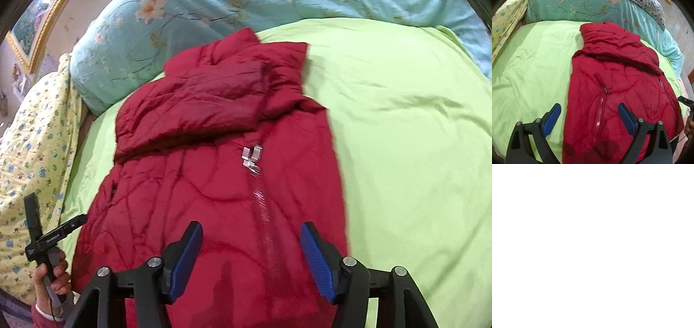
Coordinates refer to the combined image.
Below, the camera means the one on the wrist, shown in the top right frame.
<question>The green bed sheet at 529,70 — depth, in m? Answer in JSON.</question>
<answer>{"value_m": 0.184}</answer>
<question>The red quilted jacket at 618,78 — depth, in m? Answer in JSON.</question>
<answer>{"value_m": 0.200}</answer>
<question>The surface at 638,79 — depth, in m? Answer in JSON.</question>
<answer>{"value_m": 0.221}</answer>
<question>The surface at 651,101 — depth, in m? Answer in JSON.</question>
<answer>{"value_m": 0.190}</answer>
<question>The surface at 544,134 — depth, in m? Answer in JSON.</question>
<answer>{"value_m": 0.053}</answer>
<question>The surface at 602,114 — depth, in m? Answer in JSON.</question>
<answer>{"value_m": 0.145}</answer>
